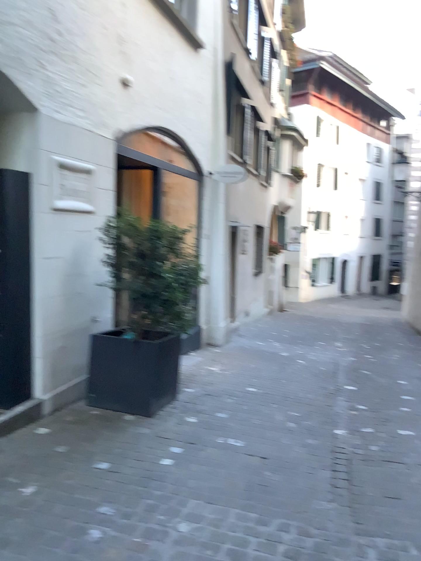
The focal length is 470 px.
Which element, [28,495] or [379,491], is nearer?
[28,495]

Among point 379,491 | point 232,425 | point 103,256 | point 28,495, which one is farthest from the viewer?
point 103,256

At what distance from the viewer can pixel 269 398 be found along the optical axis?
4555 mm

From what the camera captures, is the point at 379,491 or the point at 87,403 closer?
the point at 379,491

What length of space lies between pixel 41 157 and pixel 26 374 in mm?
1611

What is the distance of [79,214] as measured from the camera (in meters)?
3.86

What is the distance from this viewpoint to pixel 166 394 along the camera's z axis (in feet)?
13.1

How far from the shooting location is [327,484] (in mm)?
2828

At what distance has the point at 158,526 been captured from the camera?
7.40 feet

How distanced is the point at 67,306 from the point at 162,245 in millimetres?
945

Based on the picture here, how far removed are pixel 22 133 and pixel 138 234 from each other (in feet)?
3.75

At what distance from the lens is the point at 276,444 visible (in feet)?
11.1

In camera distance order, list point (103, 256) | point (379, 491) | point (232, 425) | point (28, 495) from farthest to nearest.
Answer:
point (103, 256) → point (232, 425) → point (379, 491) → point (28, 495)

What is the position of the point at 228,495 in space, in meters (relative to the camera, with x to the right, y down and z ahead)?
(0.10, 1.23, 2.60)

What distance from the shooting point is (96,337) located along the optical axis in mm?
3916

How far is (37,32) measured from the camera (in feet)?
10.8

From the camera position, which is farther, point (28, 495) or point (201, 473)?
point (201, 473)

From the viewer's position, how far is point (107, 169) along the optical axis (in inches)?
165

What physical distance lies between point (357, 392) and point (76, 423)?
2.99 meters

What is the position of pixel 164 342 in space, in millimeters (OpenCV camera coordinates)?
(-380, 568, 3928)

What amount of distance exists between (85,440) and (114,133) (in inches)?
102

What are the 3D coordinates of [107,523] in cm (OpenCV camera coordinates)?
(-49, 119, 223)

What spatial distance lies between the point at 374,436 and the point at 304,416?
60cm
